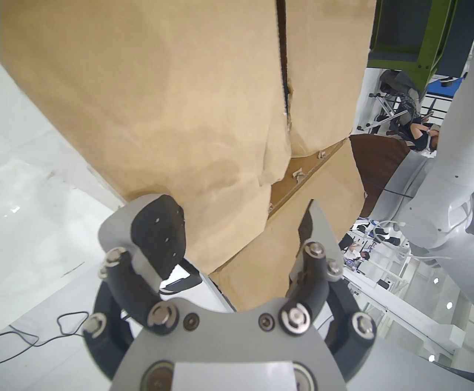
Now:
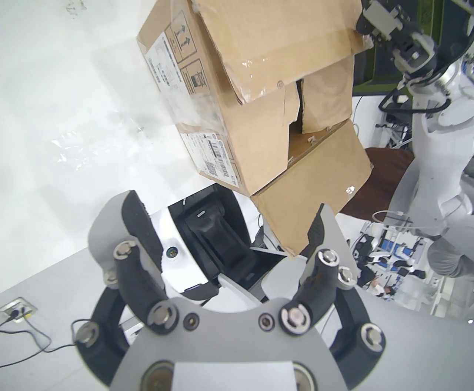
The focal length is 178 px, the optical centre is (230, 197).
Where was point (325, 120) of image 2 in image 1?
[317, 143]
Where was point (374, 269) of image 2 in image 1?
[352, 235]
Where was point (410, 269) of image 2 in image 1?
[386, 236]
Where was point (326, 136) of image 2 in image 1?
[317, 167]
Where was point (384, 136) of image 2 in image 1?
[376, 106]
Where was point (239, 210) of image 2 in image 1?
hidden
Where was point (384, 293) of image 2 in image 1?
[360, 257]
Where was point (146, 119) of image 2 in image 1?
[56, 160]
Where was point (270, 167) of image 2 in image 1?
[236, 236]
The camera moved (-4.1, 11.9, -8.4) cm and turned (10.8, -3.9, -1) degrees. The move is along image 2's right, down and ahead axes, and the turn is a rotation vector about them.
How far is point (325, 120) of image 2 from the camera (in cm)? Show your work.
Same point in image 1: (317, 143)
Lens distortion: small
Corrected for the turn = (317, 143) rotated by (-10.8, 3.9, 1) degrees = (330, 178)
Parallax in y = 178 − 120 = 58 px
Pixels from centre = 178 − 197 = -19 px
Depth = (focal length × move down − pixels from centre × move ahead) ÷ parallax = (178 × 11.9 − (-19) × (-8.4)) ÷ 58 = (2118.2 − 159.6) ÷ 58 = 1958.6 ÷ 58 = 33.8 cm
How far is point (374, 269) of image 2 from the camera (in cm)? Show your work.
Same point in image 1: (352, 235)
Lens distortion: too large to triangulate
Estimated depth ≈ 411.2 cm
